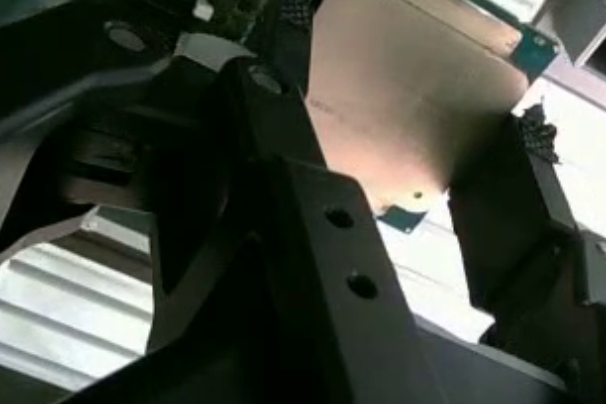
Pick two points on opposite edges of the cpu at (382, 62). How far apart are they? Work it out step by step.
Real span ~ 4.0 cm
Opposite edges: (317, 8), (478, 142)
Apparent span = sqrt((478 - 317)**2 + (142 - 8)**2) = 209 px
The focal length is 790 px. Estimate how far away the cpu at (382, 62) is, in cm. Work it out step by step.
Depth = focal length * real span / apparent span = 790 * 4.0 / 209 = 15.1 cm
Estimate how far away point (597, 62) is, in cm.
38.2
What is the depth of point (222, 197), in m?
0.099
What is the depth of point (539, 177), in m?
0.134
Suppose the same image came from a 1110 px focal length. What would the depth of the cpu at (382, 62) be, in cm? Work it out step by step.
Depth = focal length * real span / apparent span = 1110 * 4.0 / 209 = 21.2 cm
